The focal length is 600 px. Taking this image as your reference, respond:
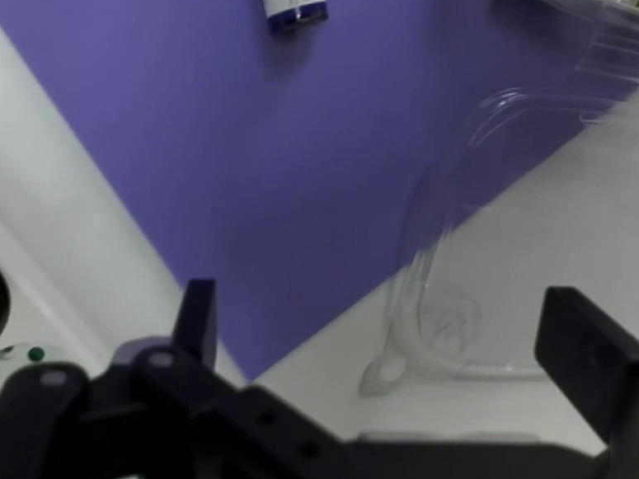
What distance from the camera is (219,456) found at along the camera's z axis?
3.58 inches

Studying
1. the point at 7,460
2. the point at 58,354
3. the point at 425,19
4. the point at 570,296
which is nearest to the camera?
the point at 7,460

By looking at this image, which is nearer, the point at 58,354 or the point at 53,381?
the point at 53,381

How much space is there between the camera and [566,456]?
0.098 m

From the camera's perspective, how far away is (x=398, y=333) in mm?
296

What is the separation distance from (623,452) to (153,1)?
0.706 ft

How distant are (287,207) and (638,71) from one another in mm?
203

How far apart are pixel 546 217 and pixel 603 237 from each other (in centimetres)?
4.1

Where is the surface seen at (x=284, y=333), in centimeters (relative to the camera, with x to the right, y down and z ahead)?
(-1.6, 4.2, 27.3)

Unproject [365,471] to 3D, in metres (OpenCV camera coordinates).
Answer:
(0.006, 0.030, 0.080)

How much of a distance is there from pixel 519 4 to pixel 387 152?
96 mm

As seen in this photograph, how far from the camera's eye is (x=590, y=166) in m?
0.326

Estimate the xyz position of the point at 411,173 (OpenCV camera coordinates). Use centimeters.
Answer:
(4.2, -3.1, 28.5)

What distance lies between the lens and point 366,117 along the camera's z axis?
272 millimetres

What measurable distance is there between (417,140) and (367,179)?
0.031 m

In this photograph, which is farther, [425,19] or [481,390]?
[481,390]

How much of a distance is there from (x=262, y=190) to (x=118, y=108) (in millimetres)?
68

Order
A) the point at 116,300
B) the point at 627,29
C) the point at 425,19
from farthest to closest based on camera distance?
the point at 627,29 → the point at 425,19 → the point at 116,300

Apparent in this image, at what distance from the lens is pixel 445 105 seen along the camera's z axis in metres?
0.287

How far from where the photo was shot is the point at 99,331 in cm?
24.2

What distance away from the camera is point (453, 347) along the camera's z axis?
1.015 feet

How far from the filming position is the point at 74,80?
0.223m

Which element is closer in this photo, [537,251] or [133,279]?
[133,279]
